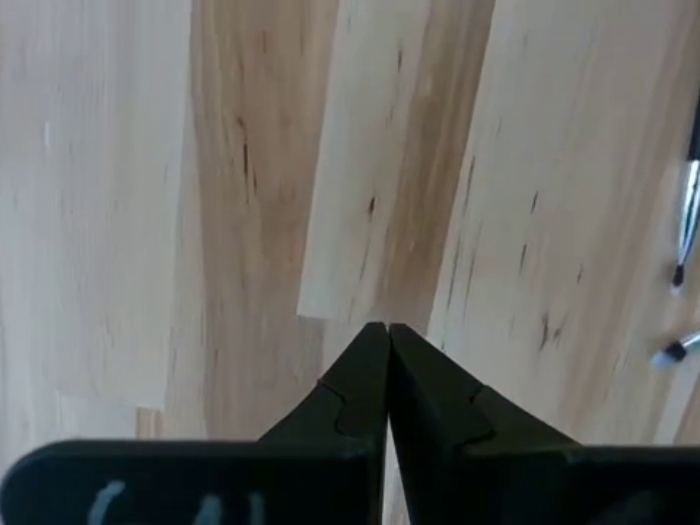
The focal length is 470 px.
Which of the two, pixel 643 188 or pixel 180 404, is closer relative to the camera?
pixel 643 188

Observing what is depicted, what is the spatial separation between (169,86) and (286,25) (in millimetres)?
41

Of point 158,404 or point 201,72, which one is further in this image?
point 158,404

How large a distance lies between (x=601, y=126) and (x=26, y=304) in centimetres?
20.1

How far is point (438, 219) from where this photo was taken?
5.85 inches

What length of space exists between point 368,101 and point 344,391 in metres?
0.10

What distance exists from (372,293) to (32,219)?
0.12 metres

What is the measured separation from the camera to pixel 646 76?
0.13 metres

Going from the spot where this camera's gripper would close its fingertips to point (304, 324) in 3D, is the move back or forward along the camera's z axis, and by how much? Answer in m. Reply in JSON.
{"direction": "forward", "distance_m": 0.051}

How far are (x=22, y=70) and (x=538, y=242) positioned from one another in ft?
0.57

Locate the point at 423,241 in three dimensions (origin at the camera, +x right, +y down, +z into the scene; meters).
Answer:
(0.023, -0.007, 0.151)

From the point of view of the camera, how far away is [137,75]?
5.85 inches

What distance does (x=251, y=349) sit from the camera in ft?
0.54

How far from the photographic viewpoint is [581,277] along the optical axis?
148 millimetres

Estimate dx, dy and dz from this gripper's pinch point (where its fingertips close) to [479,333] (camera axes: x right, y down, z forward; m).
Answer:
(0.032, 0.003, 0.046)

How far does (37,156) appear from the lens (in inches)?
6.20

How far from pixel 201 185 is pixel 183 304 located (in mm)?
42

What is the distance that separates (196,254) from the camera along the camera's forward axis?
15.9cm

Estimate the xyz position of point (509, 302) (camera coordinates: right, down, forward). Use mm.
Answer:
(51, 13, 152)

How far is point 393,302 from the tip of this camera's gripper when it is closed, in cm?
4.7

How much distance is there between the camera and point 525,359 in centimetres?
15.5

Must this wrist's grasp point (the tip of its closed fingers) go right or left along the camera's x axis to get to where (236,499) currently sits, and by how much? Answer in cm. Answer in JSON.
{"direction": "left", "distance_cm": 1.9}

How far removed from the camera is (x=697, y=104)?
13.4 centimetres

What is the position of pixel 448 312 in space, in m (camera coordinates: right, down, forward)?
(0.032, 0.017, 0.155)
